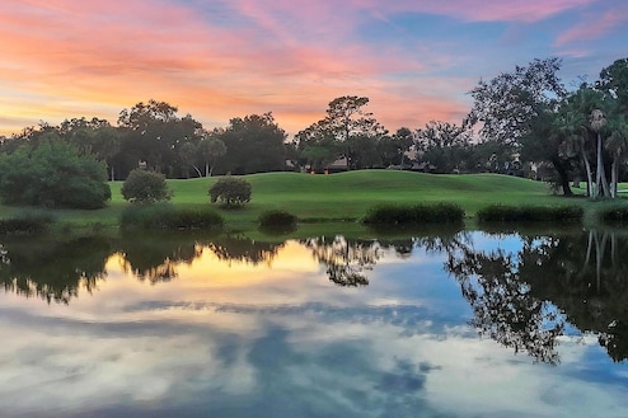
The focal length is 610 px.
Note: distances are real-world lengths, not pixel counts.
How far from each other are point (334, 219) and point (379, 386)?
2986 centimetres

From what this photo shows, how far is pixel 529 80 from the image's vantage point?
2342 inches

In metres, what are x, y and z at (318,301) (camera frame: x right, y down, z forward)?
(0.11, 2.24, 14.88)

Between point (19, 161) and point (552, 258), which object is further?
point (19, 161)

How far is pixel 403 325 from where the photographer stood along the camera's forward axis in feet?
40.6

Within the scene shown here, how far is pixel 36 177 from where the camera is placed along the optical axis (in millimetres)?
37176

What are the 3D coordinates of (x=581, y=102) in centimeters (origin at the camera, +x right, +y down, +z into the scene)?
(2164, -864, 4954)

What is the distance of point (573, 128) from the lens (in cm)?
4772

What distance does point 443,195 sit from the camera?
2090 inches

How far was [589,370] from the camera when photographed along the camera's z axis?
9673 millimetres

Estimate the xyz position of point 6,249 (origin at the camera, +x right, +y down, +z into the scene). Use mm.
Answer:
(-12738, 1688, 25223)

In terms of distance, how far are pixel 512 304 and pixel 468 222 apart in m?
23.5

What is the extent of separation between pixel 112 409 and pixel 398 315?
6872mm

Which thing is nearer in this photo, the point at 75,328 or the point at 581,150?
the point at 75,328

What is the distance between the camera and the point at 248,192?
4058cm

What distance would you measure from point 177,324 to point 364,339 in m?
3.95

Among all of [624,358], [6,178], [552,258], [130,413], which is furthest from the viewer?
[6,178]

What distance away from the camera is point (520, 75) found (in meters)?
59.8

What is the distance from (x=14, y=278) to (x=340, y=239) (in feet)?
48.9

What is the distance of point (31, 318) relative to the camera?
1329cm

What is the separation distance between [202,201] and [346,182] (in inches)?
831

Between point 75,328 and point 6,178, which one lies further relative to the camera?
point 6,178

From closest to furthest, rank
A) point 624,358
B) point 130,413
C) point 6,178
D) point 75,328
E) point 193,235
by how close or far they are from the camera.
point 130,413
point 624,358
point 75,328
point 193,235
point 6,178
